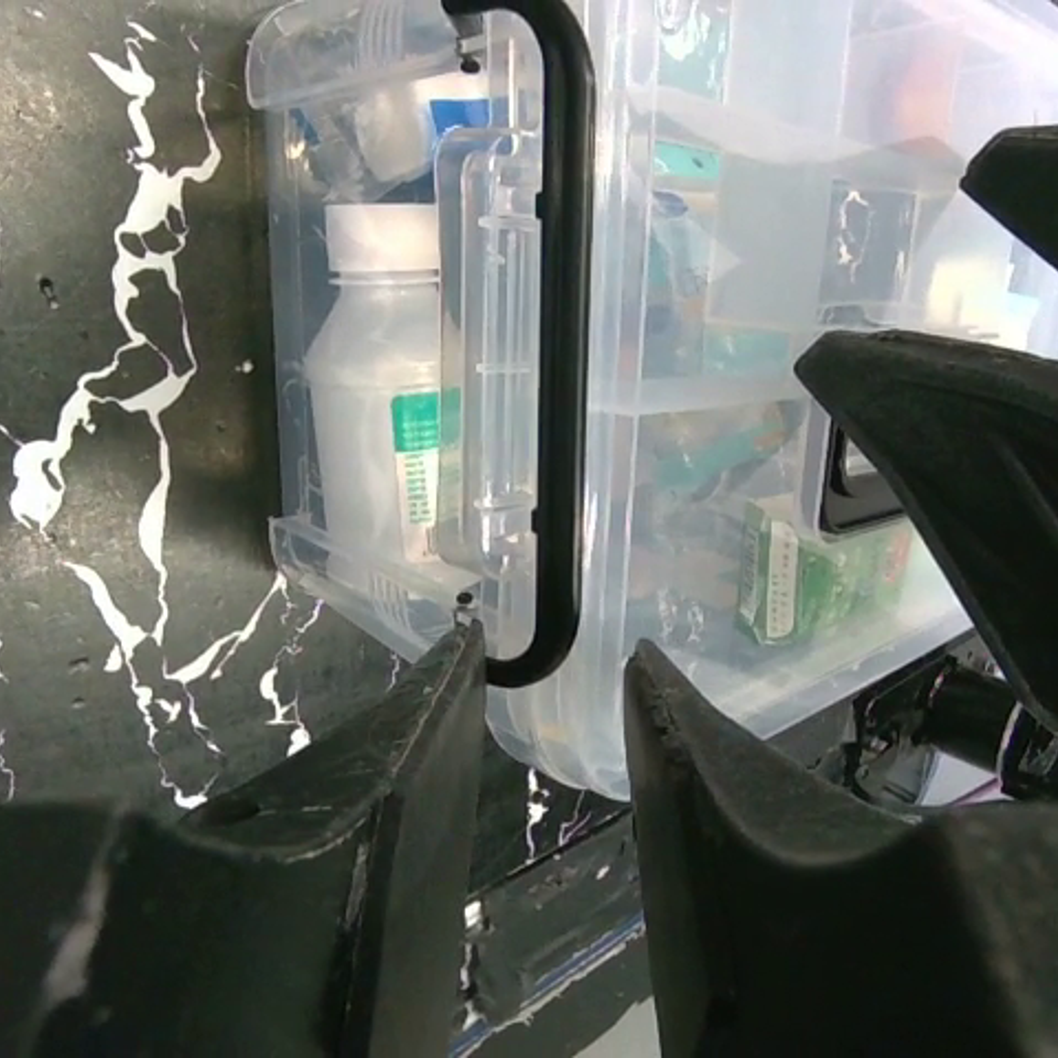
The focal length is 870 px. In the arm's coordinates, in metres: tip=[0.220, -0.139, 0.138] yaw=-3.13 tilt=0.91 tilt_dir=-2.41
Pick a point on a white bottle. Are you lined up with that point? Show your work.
White bottle: pixel (373, 353)
Where the gripper would land if lowered straight down: (551, 644)
Error right in the image ≈ 0.021 m, ignoring height (the point only appears left of the landing spot because of the viewpoint)
Error up in the image ≈ 0.040 m
Image right, in the arm's axes = (cos(yaw), sin(yaw)) = (cos(-3.13), sin(-3.13)) = (-1.000, -0.012)
Image up, in the arm's axes = (-sin(yaw), cos(yaw)) = (0.012, -1.000)
Move = error right × image right + error up × image up = 0.021 × (-1.000, -0.012) + 0.040 × (0.012, -1.000) = (-0.021, -0.040) m
New position = tip + move = (0.220, -0.139) + (-0.021, -0.040) = (0.199, -0.179) m
Distance to move = √((-0.021)² + (-0.040)²) = 0.045 m
Lined up (within 0.02 m)? 0.045 ≥ 0.02, so no
